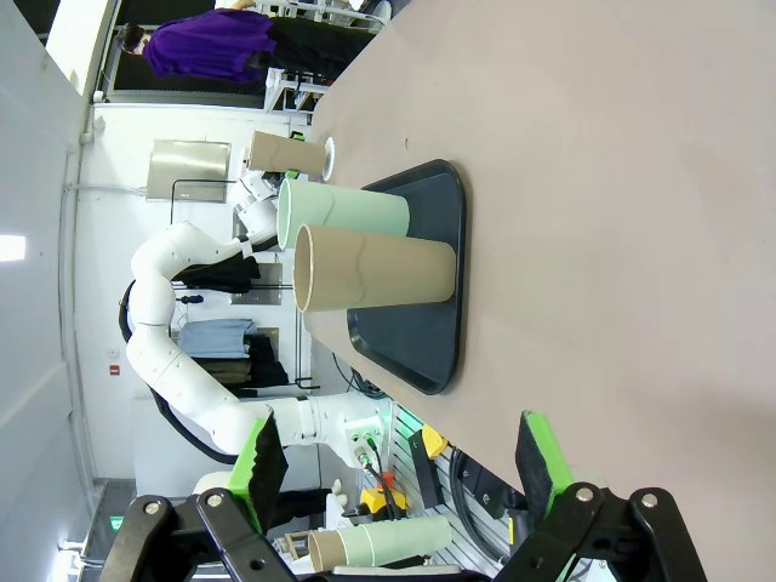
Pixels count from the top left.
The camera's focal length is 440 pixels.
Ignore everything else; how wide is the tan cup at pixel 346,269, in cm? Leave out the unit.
7.0
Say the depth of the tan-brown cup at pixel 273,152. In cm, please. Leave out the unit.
85.0
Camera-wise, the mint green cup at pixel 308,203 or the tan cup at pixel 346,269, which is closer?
tan cup
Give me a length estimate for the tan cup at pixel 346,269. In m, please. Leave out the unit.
0.167
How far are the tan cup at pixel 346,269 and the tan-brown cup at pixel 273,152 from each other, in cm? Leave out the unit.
57.7
